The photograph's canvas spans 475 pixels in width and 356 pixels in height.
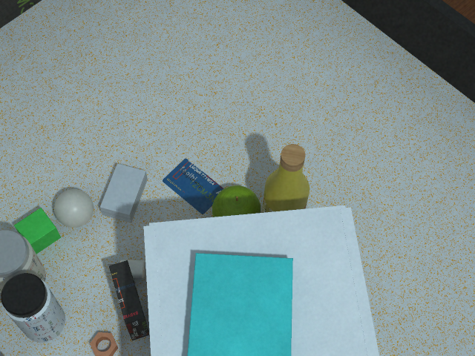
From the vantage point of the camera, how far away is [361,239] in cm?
112.7

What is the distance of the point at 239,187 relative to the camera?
3.603ft

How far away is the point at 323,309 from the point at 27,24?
2.540ft

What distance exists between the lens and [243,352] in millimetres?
764

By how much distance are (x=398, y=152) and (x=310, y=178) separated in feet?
0.49

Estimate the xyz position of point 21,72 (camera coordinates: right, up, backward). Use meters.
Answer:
(-0.357, 0.175, -1.250)

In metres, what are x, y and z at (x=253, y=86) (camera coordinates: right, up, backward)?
(0.026, 0.151, -1.246)

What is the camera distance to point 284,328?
77.6 cm

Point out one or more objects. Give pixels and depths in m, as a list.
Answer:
- ball [73, 208]: 1.083 m
- box [129, 300]: 0.993 m

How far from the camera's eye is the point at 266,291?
79.3 centimetres

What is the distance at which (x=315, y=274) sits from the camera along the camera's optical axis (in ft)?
2.73

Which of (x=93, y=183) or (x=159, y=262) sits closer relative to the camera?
(x=159, y=262)

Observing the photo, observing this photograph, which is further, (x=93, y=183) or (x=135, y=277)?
(x=93, y=183)

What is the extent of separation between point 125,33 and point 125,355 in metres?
0.55

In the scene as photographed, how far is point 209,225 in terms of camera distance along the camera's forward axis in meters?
0.86

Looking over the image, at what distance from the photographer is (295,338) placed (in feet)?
2.62

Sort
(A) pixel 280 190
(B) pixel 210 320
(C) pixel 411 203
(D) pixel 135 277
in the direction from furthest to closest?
(C) pixel 411 203 → (D) pixel 135 277 → (A) pixel 280 190 → (B) pixel 210 320

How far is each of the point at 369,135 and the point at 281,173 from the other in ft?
1.00
